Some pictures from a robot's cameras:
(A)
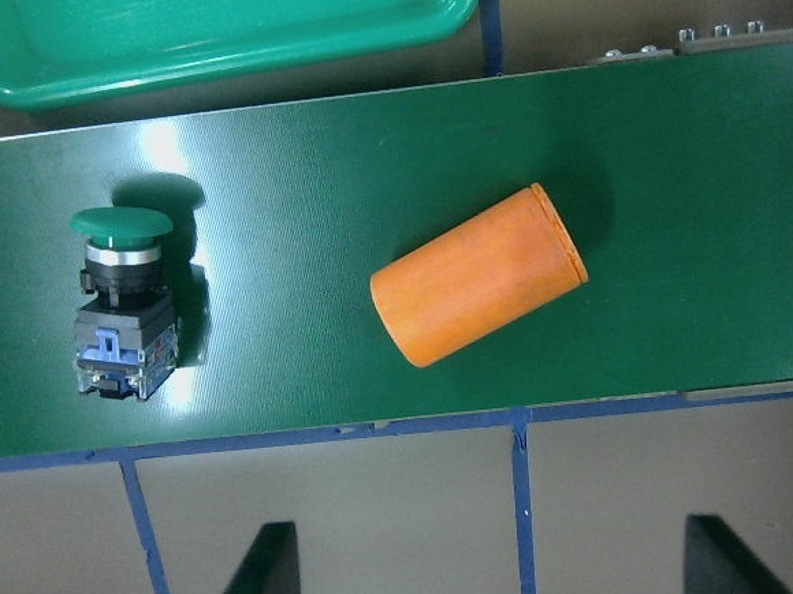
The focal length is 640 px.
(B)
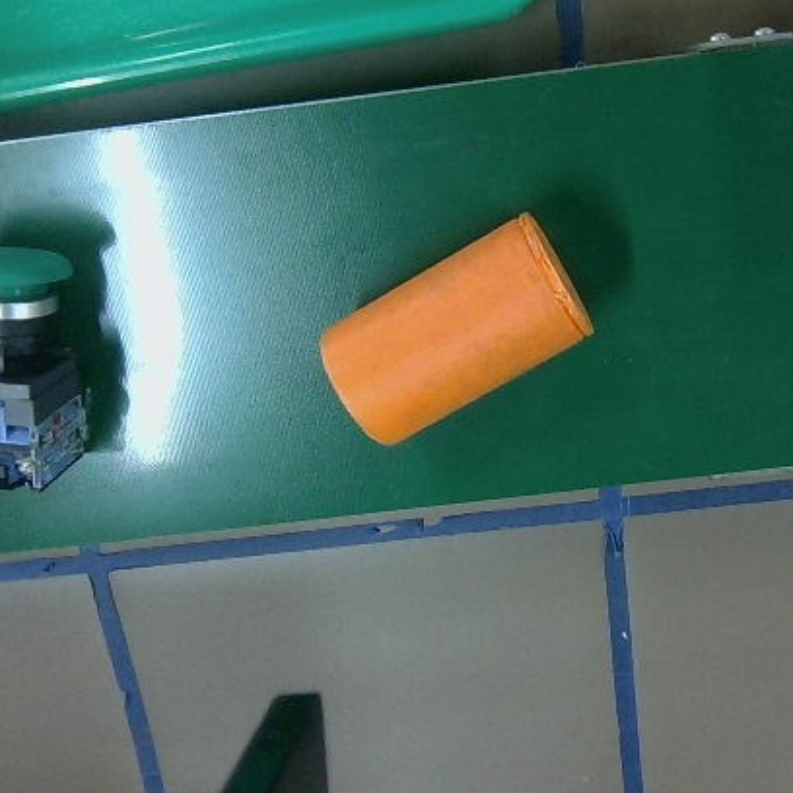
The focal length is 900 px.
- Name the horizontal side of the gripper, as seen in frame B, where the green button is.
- left
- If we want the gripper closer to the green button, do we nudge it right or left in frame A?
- left
